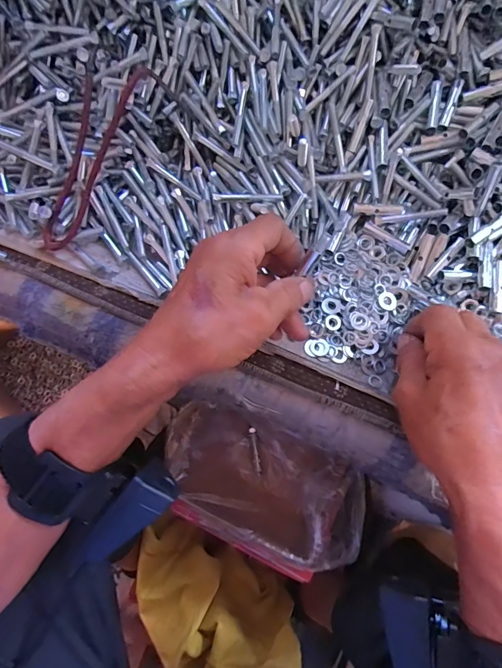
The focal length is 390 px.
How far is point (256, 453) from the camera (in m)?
0.480
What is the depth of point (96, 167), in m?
0.306
